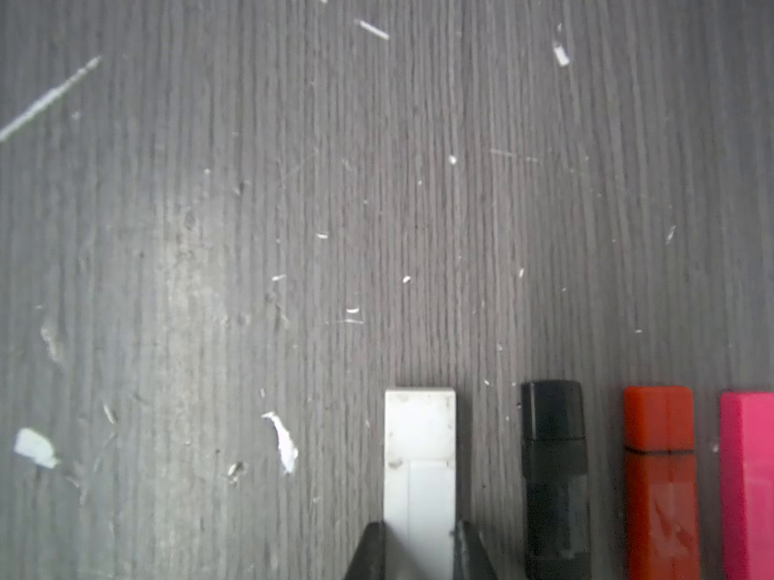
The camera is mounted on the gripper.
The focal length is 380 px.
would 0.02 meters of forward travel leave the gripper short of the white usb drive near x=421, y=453 No.
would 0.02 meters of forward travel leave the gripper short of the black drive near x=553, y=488 No.
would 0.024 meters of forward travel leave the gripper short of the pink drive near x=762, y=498 No.
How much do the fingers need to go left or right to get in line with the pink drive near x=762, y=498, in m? right by 0.094
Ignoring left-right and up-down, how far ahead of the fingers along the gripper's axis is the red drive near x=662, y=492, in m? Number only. 0.010
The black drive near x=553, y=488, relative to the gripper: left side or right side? right
